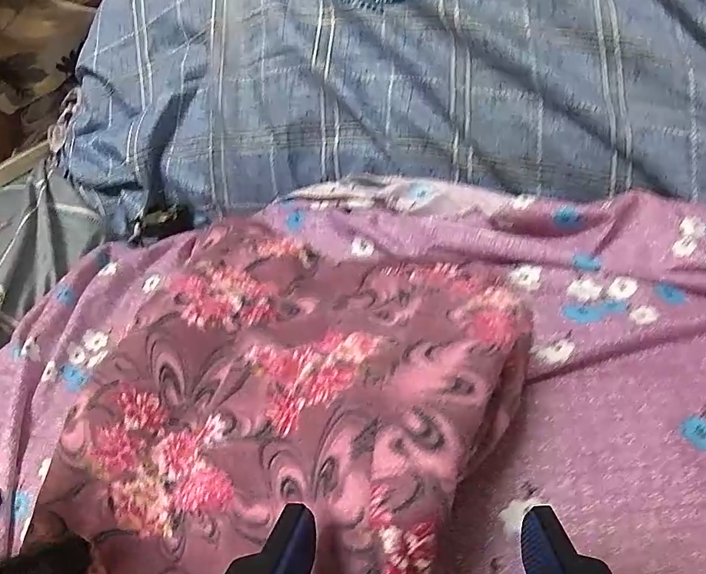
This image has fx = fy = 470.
[request] Which lies at a shorter distance from the camera: the point at (639, 328) or the point at (226, 528)? Reply in plain English.
[reply] The closer one is the point at (226, 528).
[request] how far is the point at (601, 345) from the point at (226, 528) in real life
Reply in plain English.
[reply] I get 0.219 m.
[request] Measure the straight-line distance from the point at (477, 216) to the point at (693, 163). Reply in plain English.
[reply] About 0.215 m.
[request] In this picture, how far from the camera is the point at (693, 163)? Reply in plain English.
[reply] Maybe 0.343 m.
[request] Relative to the camera, is the point at (650, 160) farther off than the point at (601, 345)? Yes or no?
[reply] Yes
